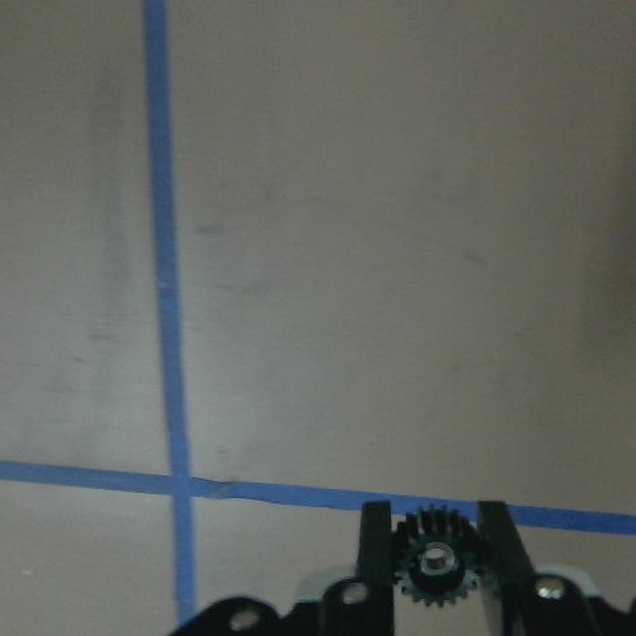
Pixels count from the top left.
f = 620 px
Q: What gripper opening do I need for the gear, in millimeters?
A: Around 18mm, I'd say.
Q: If I'm looking through this camera, how far away is the gear, in millimeters?
A: Roughly 139mm from the viewpoint.
